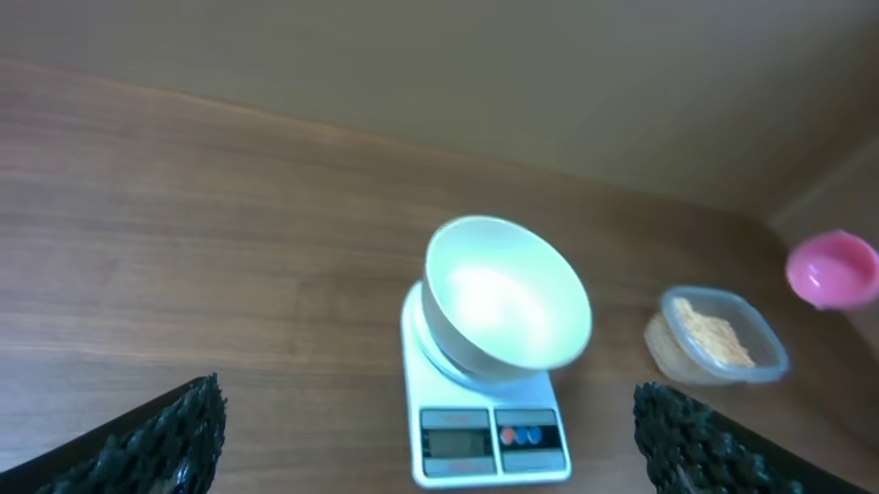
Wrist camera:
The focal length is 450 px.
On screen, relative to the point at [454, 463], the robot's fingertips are higher.
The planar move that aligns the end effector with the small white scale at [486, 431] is 0.042 metres right and 0.250 metres down.
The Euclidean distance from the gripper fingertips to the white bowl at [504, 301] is 0.387 metres.
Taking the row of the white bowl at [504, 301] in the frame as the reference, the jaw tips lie below it.
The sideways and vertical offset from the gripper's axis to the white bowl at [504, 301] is 0.068 metres right and 0.188 metres down.
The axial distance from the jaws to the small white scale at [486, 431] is 0.214 metres.
